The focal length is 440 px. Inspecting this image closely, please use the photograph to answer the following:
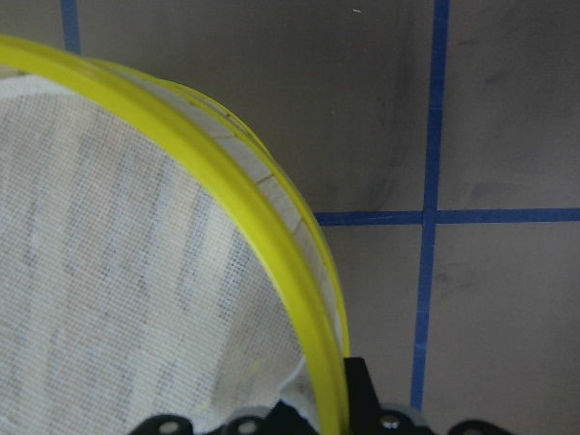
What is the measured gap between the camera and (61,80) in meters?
0.106

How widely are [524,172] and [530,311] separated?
0.107m

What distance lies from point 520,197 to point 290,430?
10.62 inches

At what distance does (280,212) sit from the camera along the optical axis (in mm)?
116

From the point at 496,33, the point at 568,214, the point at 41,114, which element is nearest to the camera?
the point at 41,114

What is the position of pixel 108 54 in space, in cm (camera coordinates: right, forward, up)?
(-11.8, 29.1, 10.6)

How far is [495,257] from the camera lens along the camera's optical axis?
1.062 ft

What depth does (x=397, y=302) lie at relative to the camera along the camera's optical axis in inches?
13.03

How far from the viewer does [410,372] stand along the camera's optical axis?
34.4cm

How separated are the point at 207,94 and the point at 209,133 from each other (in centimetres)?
19.8

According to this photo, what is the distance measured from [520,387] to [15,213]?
36.5cm

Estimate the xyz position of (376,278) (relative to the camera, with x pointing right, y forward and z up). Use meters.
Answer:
(0.064, 0.327, -0.045)

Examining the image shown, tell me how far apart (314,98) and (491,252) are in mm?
170

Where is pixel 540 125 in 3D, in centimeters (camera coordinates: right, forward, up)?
(17.1, 30.3, 6.3)

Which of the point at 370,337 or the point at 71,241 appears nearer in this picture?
the point at 71,241

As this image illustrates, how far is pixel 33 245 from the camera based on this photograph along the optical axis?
0.494ft

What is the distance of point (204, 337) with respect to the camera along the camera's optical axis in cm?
15.3

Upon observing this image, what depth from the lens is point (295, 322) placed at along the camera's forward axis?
0.110 meters

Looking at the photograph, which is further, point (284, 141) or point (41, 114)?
point (284, 141)

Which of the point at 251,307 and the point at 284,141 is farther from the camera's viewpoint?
the point at 284,141

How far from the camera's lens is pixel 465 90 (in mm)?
297

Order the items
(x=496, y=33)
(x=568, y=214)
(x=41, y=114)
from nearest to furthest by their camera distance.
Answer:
1. (x=41, y=114)
2. (x=496, y=33)
3. (x=568, y=214)
